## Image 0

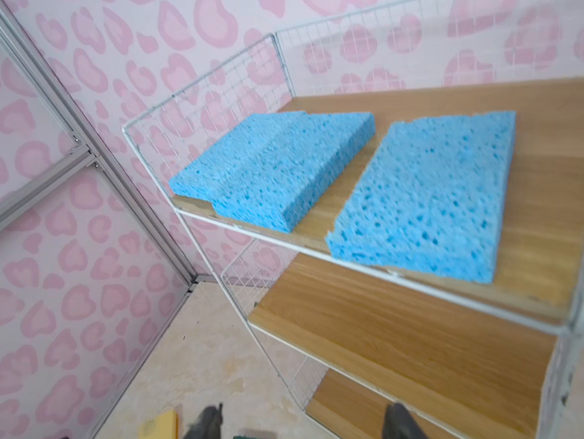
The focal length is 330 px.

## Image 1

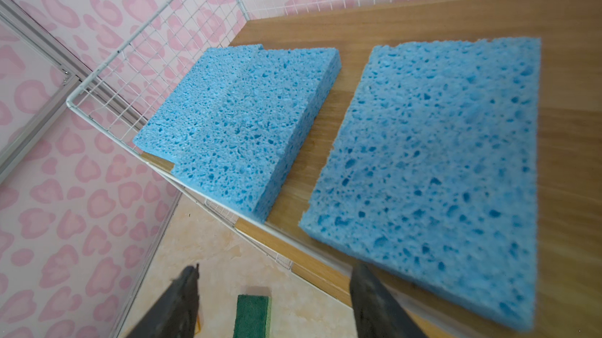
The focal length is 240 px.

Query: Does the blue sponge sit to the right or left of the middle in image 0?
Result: right
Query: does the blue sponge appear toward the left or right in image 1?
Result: right
